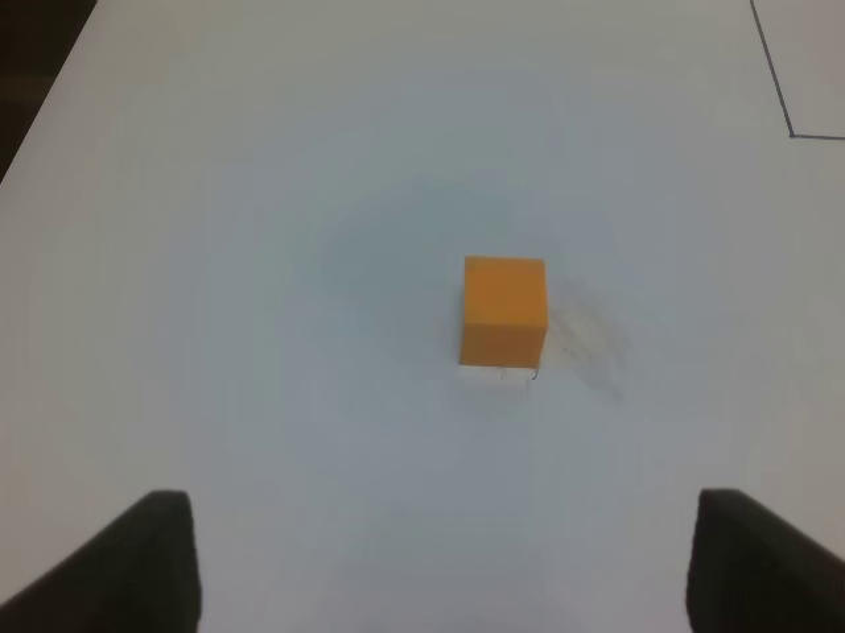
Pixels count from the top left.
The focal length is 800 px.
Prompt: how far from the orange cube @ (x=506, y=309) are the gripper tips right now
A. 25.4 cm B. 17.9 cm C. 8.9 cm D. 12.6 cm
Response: A.

